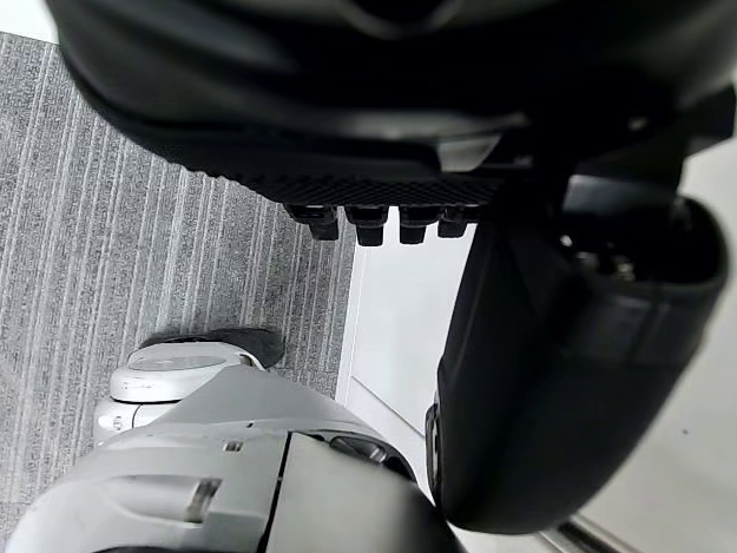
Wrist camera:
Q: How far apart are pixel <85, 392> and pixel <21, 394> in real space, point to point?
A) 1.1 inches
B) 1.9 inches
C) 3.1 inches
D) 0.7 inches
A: C) 3.1 inches
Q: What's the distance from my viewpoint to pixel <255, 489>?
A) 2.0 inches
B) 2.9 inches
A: B) 2.9 inches
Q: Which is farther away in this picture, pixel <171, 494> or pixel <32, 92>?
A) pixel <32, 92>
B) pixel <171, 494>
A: A) pixel <32, 92>
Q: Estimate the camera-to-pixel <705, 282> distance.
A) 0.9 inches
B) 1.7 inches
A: B) 1.7 inches
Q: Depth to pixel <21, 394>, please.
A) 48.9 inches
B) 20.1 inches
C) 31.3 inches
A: B) 20.1 inches
